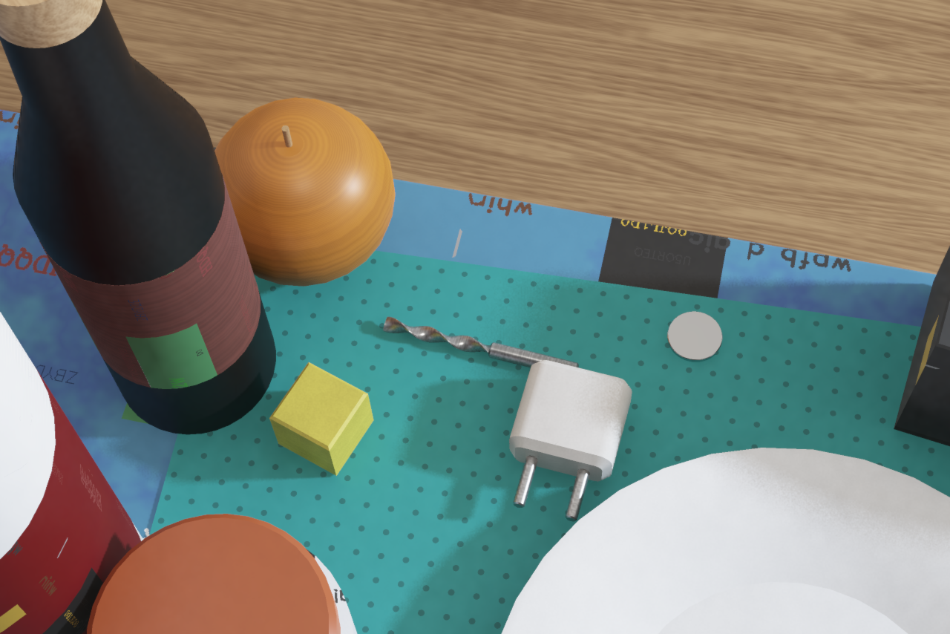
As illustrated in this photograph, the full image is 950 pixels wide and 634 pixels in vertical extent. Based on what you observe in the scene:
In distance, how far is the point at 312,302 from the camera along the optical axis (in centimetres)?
62.0

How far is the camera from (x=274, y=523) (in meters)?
0.58

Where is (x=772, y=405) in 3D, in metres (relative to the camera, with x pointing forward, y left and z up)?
(0.594, -0.109, -0.033)

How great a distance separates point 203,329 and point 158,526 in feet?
0.29

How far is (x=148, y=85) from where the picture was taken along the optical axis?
0.46 m

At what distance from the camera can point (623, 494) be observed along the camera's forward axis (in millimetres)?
560

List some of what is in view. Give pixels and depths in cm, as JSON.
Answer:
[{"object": "plug", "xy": [568, 427], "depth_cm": 57.1}, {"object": "bottle", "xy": [135, 219], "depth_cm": 46.9}]

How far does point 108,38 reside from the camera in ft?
1.40

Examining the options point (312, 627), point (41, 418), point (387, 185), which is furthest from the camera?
point (387, 185)

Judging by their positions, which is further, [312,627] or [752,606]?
[752,606]

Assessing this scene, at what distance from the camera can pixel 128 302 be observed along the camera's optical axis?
50.4 cm

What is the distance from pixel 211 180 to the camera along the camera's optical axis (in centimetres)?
48.8

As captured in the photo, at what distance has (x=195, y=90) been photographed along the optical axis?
70.37 inches

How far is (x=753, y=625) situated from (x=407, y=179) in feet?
3.98

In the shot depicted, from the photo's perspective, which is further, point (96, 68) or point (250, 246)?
point (250, 246)

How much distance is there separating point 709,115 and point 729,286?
1.16m

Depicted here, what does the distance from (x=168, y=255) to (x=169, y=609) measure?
105 millimetres

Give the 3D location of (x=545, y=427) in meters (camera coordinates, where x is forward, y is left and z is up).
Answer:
(0.571, -0.025, -0.039)
